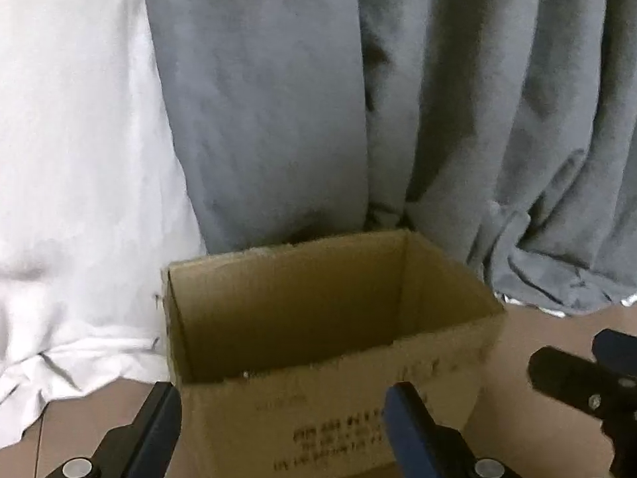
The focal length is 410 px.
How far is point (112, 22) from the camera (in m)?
0.219
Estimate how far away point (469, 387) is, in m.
0.280
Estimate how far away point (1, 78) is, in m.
0.189
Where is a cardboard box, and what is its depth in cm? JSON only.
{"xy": [289, 342], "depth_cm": 39.1}
